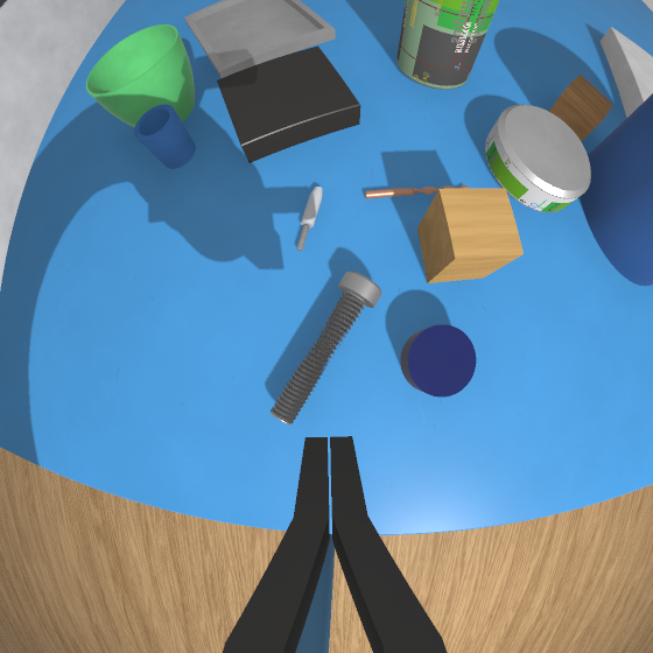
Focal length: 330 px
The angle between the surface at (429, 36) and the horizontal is 90 degrees.
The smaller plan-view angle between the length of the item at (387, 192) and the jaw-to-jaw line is 5 degrees.
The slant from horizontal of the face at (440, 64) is 90 degrees.
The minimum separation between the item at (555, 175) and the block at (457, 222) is 1.7 inches.
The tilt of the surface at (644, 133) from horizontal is 90 degrees.
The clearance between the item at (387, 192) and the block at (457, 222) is 0.9 inches.
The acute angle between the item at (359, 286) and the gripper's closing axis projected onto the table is 57 degrees.
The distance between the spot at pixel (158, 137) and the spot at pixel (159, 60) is 4.4 inches.
